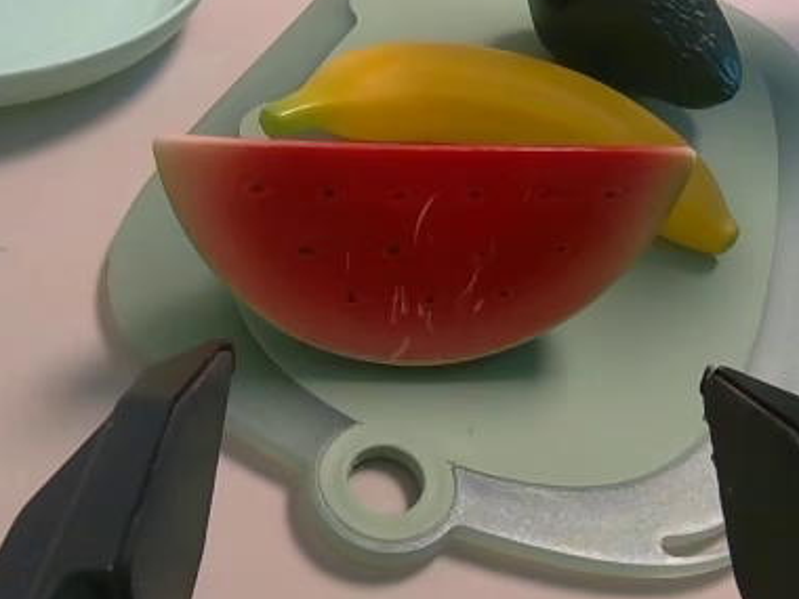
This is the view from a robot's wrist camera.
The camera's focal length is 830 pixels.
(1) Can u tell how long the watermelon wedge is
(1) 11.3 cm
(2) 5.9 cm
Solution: 1
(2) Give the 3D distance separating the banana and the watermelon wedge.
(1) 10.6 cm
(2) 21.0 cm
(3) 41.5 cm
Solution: 1
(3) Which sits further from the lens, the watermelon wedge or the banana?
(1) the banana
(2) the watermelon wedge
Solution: 1
